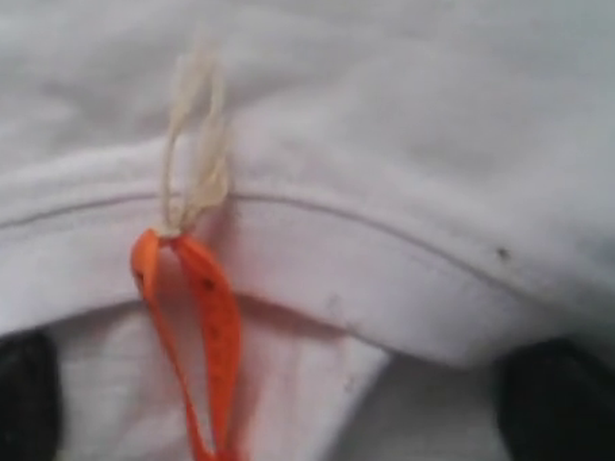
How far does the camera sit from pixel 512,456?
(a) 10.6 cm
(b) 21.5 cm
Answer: (a) 10.6 cm
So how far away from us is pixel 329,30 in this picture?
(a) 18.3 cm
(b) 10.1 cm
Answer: (b) 10.1 cm
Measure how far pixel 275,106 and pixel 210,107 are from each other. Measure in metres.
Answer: 0.010 m.
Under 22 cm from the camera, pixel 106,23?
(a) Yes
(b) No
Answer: (a) Yes
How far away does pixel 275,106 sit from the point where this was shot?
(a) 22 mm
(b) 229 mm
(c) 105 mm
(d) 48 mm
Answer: (c) 105 mm
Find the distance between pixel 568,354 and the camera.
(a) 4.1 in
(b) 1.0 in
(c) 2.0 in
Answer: (a) 4.1 in
